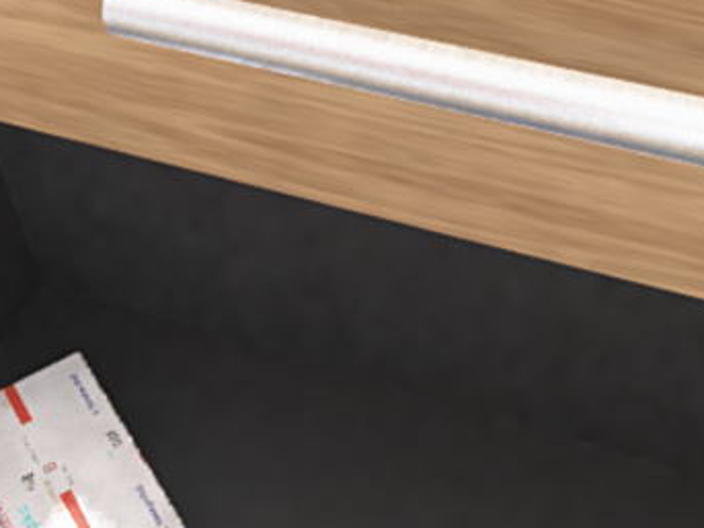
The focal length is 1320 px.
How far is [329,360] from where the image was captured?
0.487 m

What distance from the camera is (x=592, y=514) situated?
17.38 inches

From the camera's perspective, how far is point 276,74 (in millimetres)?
289

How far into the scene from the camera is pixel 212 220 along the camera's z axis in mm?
451

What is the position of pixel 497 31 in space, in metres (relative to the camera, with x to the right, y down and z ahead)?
(0.028, -0.045, 0.255)

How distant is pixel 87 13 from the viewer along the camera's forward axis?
0.298 meters

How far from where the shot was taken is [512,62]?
22.0cm

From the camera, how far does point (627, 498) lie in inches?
17.50

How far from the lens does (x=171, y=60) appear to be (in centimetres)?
29.9

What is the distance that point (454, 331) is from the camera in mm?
443

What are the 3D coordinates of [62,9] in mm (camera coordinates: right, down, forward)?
(-66, -58, 300)
